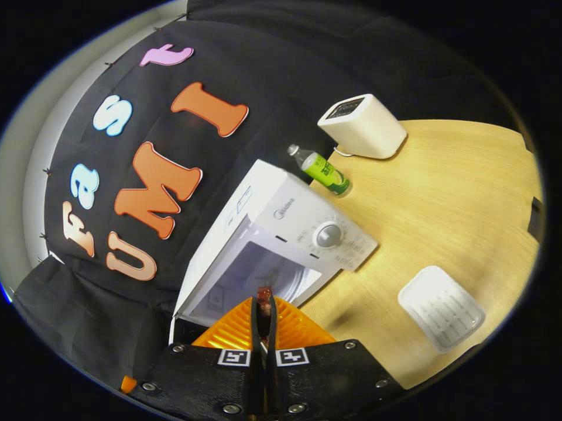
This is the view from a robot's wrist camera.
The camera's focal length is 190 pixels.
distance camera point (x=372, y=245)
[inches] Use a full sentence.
From the lens, point (x=372, y=245) is about 12.1 inches away.

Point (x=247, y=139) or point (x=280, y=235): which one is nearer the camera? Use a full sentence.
Of point (x=247, y=139) and point (x=280, y=235), nearest the camera position is point (x=280, y=235).

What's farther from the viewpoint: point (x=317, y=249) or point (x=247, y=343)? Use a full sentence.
In this photo, of point (x=317, y=249) and point (x=247, y=343), the more distant one is point (x=317, y=249).

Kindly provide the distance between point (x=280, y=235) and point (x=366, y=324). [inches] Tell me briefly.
Straight-line distance, point (x=280, y=235) to point (x=366, y=324): 9.3 inches.

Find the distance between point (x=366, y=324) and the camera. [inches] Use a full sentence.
Point (x=366, y=324) appears at a camera distance of 9.5 inches.

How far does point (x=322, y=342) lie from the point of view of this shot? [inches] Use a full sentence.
Point (x=322, y=342) is at a depth of 2.9 inches.

